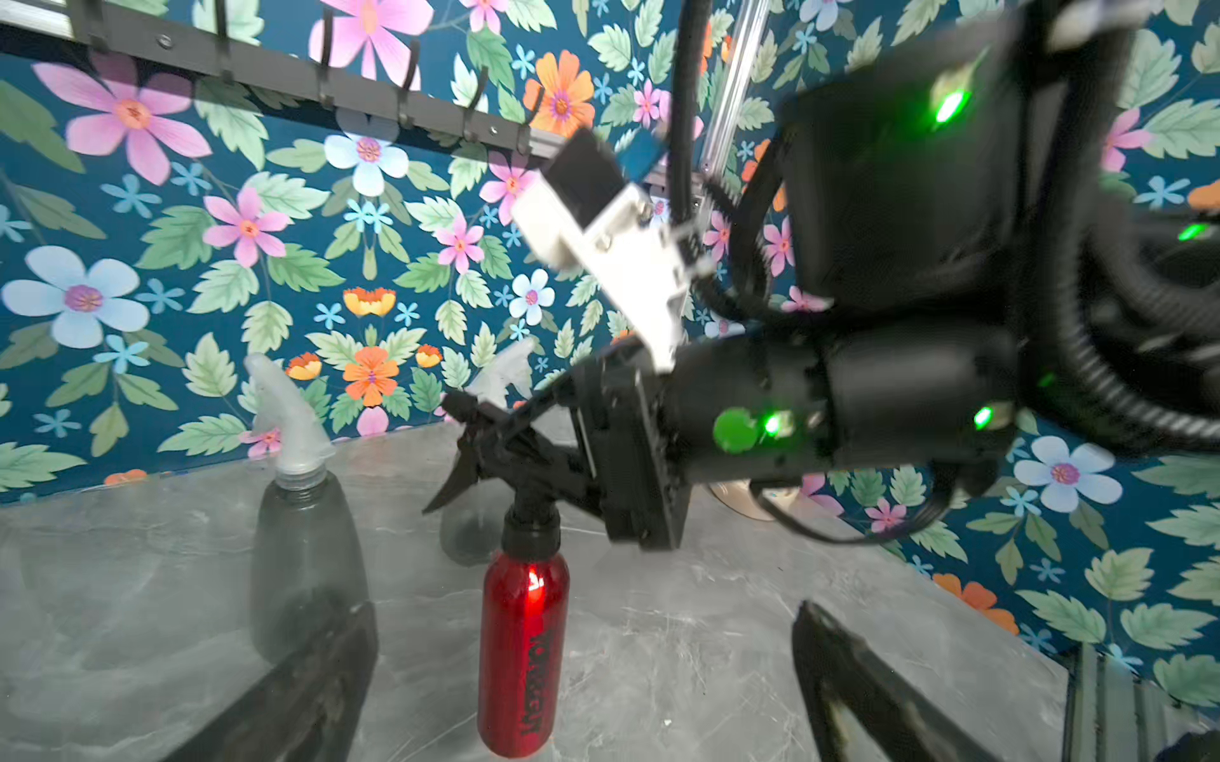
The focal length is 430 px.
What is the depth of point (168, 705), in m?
0.292
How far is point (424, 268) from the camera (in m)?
0.579
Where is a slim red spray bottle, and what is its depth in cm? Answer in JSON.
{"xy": [521, 646], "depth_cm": 21.8}
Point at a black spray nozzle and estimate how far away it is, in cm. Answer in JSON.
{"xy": [502, 456], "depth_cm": 20.2}
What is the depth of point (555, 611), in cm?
21.9
